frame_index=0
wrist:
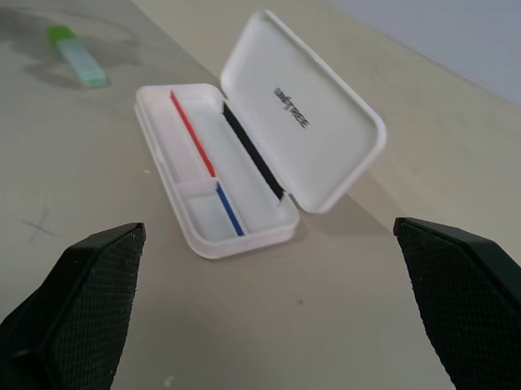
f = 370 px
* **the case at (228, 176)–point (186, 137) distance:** 6 centimeters
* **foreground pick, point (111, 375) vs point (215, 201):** point (111, 375)
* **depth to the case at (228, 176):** 31 centimeters
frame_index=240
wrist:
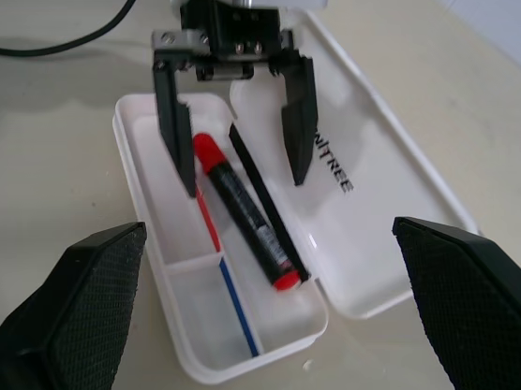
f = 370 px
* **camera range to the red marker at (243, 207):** 24 centimeters
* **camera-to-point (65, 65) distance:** 28 centimeters
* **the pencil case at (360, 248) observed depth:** 21 centimeters
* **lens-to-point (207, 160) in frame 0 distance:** 32 centimeters
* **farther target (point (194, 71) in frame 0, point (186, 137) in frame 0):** point (194, 71) in frame 0
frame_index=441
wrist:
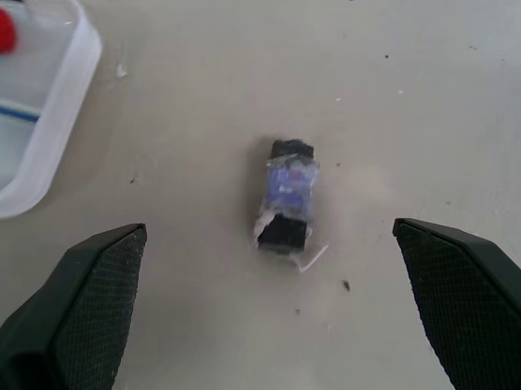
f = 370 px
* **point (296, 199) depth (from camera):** 13 centimeters
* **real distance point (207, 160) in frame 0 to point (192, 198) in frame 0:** 5 centimeters
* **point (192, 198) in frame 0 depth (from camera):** 29 centimeters
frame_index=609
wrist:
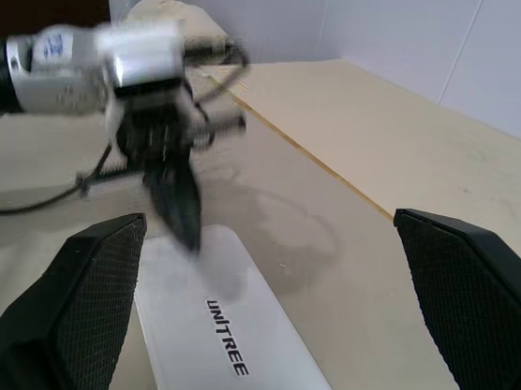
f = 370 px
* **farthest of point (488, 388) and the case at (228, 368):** the case at (228, 368)
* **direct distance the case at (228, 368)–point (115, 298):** 17 centimeters
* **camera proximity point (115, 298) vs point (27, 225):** point (115, 298)
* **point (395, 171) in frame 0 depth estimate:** 37 centimeters
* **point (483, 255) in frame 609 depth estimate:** 7 centimeters
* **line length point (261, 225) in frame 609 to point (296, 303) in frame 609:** 9 centimeters
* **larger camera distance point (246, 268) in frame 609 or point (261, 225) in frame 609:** point (261, 225) in frame 609
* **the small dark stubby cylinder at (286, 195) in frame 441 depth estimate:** 13 centimeters
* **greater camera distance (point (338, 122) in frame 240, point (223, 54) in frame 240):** point (338, 122) in frame 240
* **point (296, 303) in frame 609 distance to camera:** 27 centimeters
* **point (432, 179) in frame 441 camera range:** 14 centimeters
